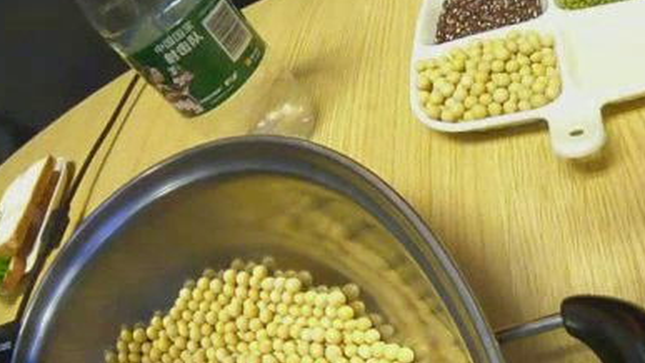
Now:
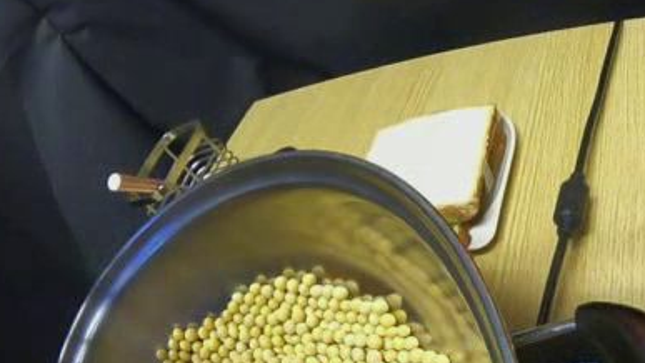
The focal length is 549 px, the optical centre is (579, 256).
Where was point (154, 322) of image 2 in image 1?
[102, 324]
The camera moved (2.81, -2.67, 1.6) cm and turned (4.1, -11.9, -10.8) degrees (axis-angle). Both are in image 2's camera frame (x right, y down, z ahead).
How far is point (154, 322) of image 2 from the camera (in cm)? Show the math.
Match in image 1: (102, 324)
Lens distortion: too large to triangulate
Depth by eye ≈ 21.9 cm
